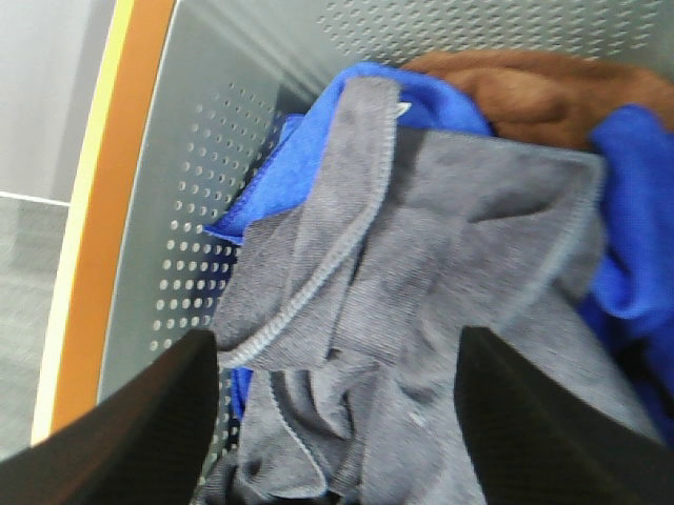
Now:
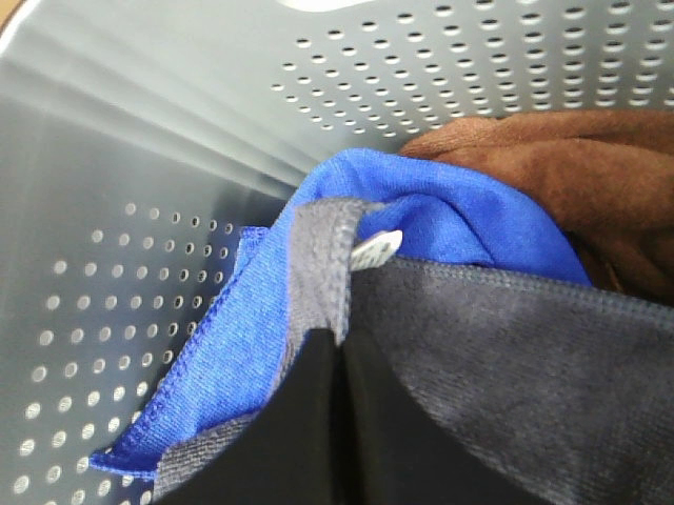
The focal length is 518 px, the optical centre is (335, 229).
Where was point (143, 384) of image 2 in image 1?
[229, 196]
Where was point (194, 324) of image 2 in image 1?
[255, 169]
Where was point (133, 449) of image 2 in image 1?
[224, 228]
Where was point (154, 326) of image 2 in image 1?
[236, 162]
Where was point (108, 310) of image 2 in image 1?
[216, 143]
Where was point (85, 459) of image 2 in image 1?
[201, 226]
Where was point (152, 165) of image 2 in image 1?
[242, 61]
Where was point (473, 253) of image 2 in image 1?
[435, 126]
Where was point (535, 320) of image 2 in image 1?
[459, 154]
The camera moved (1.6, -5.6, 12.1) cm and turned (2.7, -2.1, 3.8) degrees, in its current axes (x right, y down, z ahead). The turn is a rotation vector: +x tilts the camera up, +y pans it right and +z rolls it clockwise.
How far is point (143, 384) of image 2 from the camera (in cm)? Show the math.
In image 1: (229, 196)
Lens distortion: small
Corrected for the turn = (229, 196) rotated by (-2.7, 2.1, -3.8) degrees = (248, 227)
Shift in y = 227 − 384 = -157 px
Pixels from centre = 227 − 229 = -2 px
Depth = (focal length × move down − pixels from centre × move ahead) ÷ shift = (518 × (-5.6) − (-2) × 12.1) ÷ (-157) = (-2900.8 − (-24.2)) ÷ (-157) = -2876.6 ÷ (-157) = 18.3 cm
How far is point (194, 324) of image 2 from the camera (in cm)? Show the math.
In image 1: (255, 169)
Lens distortion: small
Corrected for the turn = (255, 169) rotated by (-2.7, 2.1, -3.8) degrees = (272, 199)
Shift in y = 199 − 324 = -125 px
Pixels from centre = 199 − 229 = -30 px
Depth = (focal length × move down − pixels from centre × move ahead) ÷ shift = (518 × (-5.6) − (-30) × 12.1) ÷ (-125) = (-2900.8 − (-363)) ÷ (-125) = -2537.8 ÷ (-125) = 20.3 cm
